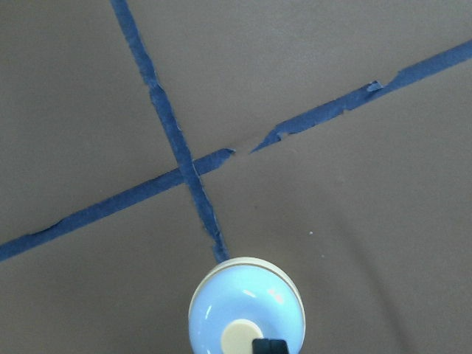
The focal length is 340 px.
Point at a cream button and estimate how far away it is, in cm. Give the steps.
Location: (237, 338)
Endpoints: (221, 336), (262, 336)
Apparent size = 262 − 221 = 41 px
Physical size ≈ 1.9 cm
Distance from the camera = focal length × physical size / apparent size = 340 × 1.9 / 41 = 15.8 cm
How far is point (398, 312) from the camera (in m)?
0.19
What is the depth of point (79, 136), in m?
0.22
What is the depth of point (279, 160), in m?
0.21
